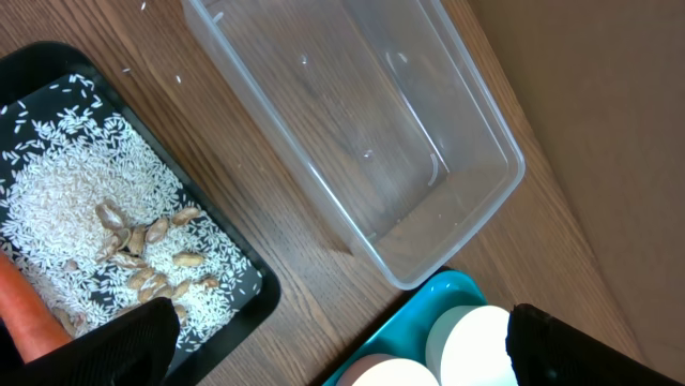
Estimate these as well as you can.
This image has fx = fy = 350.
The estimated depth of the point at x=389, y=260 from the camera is 38.4 cm.
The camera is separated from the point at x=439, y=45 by 33.0 cm.
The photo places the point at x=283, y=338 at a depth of 34.7 cm.
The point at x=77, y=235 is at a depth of 28.0 cm.
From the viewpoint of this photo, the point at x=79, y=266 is 28.0 cm away.
